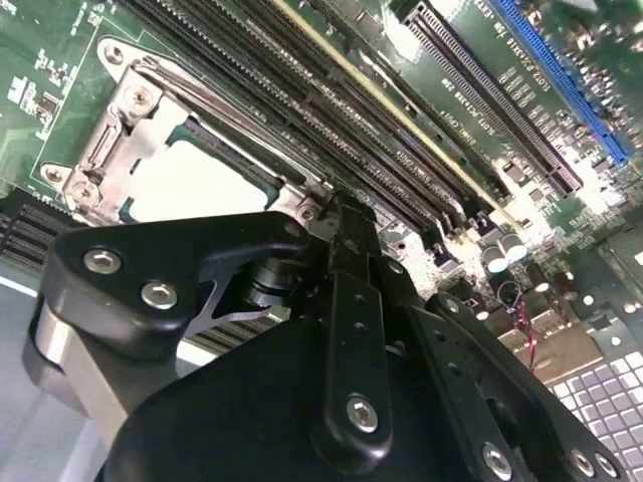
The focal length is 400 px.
1. what depth is point <402, 195> at
A rough figure will do. Spell it out.
fifteen centimetres
2. What's the z-distance of point <368, 296> from the camera? A rough figure will do. Spell it out.
ten centimetres
3. Guess how far point <241, 200> is from the lens. A rough figure will do. Spell it out.
fifteen centimetres
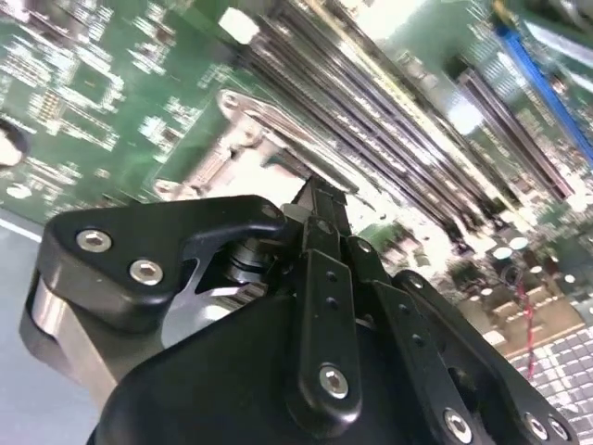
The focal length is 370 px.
4. what depth is point <441, 119> at
A rough figure will do. Spell it out.
fifteen centimetres
5. What's the z-distance of point <257, 125> from the camera? A rough figure will do. Spell it out.
fifteen centimetres
6. Guess how far point <503, 345> is from the lens. A rough figure will do. Spell it out.
twenty-two centimetres
